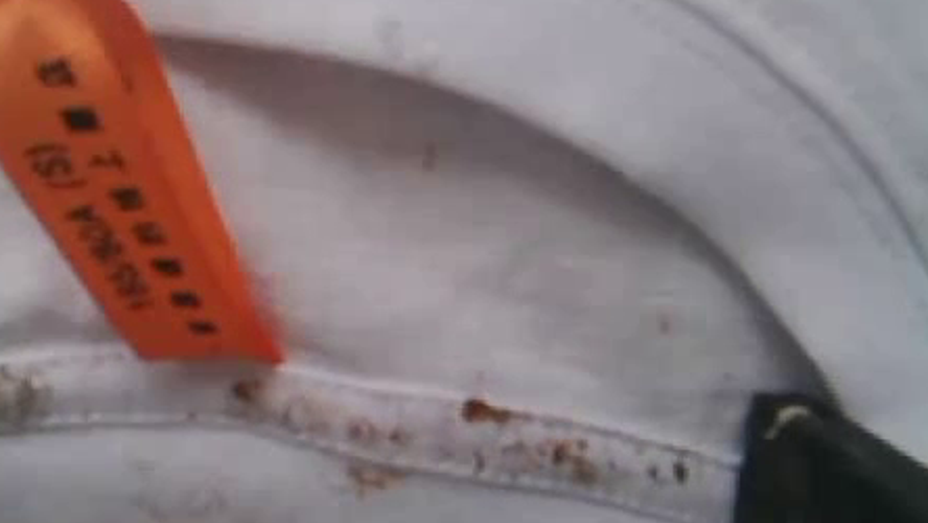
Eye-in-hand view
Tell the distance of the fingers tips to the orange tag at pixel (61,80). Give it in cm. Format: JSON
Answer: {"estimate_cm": 6}
